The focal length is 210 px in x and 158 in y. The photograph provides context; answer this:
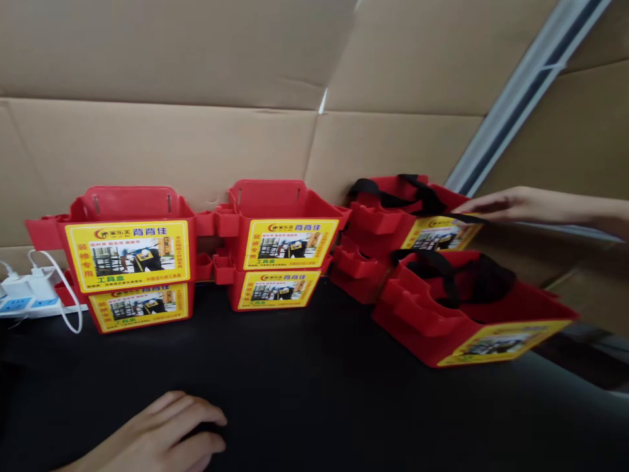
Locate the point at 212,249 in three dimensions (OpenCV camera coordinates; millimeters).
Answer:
(-175, 36, 357)

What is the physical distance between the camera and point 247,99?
0.925 feet

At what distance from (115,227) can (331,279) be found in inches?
17.61

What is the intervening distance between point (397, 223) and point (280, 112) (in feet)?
0.902

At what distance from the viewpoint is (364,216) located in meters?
0.401

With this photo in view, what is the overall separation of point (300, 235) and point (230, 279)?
5.44 inches

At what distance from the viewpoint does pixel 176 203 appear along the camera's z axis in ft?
0.925

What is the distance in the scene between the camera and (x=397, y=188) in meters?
0.482

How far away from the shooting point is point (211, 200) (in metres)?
0.322

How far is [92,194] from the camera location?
0.641ft

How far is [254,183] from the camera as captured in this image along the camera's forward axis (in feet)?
1.125

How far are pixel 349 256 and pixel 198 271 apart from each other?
276 millimetres

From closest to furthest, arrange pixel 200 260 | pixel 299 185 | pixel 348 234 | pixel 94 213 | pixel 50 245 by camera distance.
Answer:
pixel 50 245 < pixel 94 213 < pixel 200 260 < pixel 299 185 < pixel 348 234

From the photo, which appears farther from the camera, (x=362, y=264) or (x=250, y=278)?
(x=362, y=264)

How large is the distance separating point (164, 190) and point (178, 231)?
0.405 feet

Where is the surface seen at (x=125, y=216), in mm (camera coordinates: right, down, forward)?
(-268, -39, 234)

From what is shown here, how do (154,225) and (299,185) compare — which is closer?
(154,225)

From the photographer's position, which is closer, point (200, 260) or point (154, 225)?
point (154, 225)

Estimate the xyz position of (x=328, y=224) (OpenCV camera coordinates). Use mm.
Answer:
(17, -21, 327)

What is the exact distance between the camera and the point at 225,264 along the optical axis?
0.341m

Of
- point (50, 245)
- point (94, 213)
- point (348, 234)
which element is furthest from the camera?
point (348, 234)

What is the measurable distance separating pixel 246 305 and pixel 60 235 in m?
0.299

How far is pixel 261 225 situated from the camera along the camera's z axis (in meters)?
0.274
